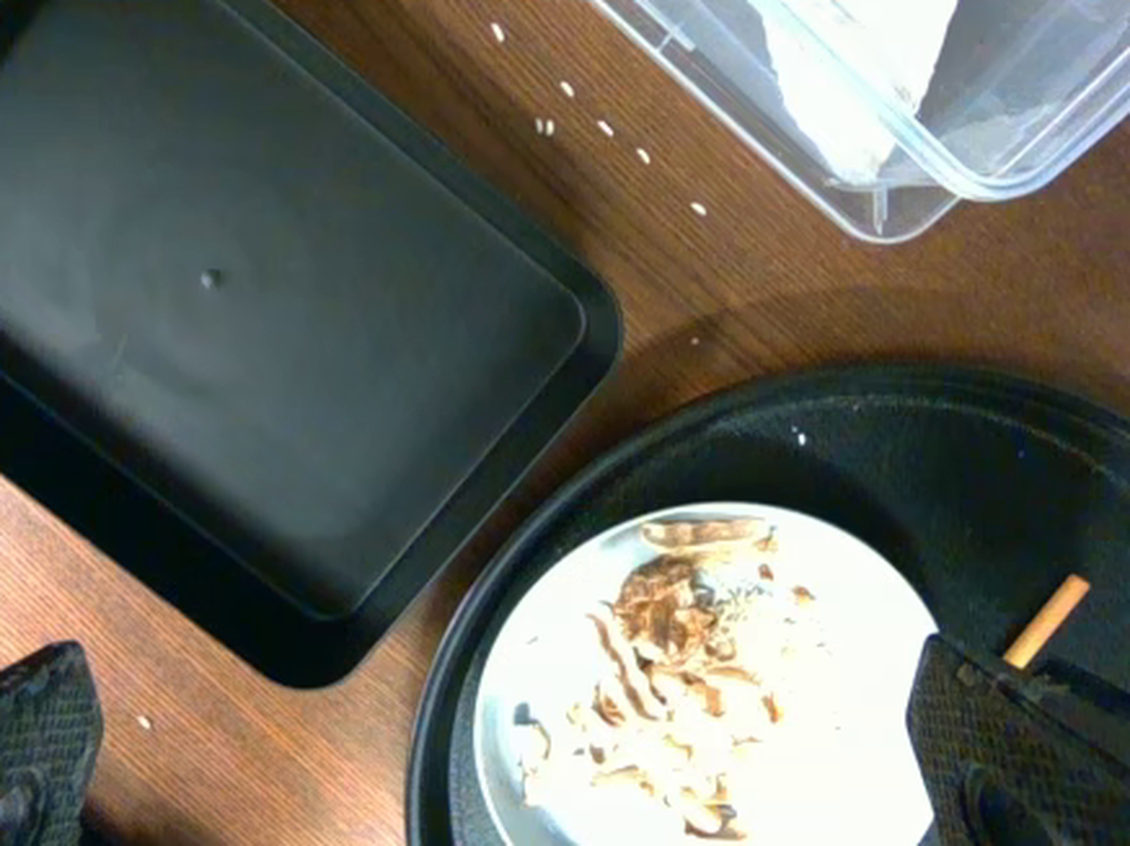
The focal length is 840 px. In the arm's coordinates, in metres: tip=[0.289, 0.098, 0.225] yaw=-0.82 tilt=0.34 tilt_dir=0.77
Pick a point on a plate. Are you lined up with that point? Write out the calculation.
Plate: at (846, 710)
Going straight down, the gripper lands at: (514, 406)
Gap right in the image ~ 0.136 m
Gap up in the image ~ -0.121 m
Image right, in the arm's axes = (cos(yaw), sin(yaw)) = (cos(-0.82), sin(-0.82)) = (0.682, -0.731)
Image up, in the arm's axes = (-sin(yaw), cos(yaw)) = (0.731, 0.682)
Move = gap right * image right + gap up * image up = 0.136 * (0.682, -0.731) + (-0.121) * (0.731, 0.682) = (0.004, -0.182) m
New position = tip + move = (0.289, 0.098) + (0.004, -0.182) = (0.293, -0.084) m
Length of the move = sqrt(0.004**2 + (-0.182)**2) = 0.182 m
Lined up (within 0.02 m)? 0.182 >= 0.02, so no
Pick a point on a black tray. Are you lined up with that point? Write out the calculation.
Black tray: at (86, 203)
Going straight down, the gripper lands at: (514, 406)
Gap right in the image ~ -0.165 m
Gap up in the image ~ 0.077 m
Image right, in the arm's axes = (cos(yaw), sin(yaw)) = (cos(-0.82), sin(-0.82)) = (0.682, -0.731)
Image up, in the arm's axes = (-sin(yaw), cos(yaw)) = (0.731, 0.682)
Move = gap right * image right + gap up * image up = -0.165 * (0.682, -0.731) + 0.077 * (0.731, 0.682) = (-0.056, 0.173) m
New position = tip + move = (0.289, 0.098) + (-0.056, 0.173) = (0.233, 0.271) m
Length of the move = sqrt((-0.056)**2 + 0.173**2) = 0.182 m
Lined up (within 0.02 m)? 0.182 >= 0.02, so no
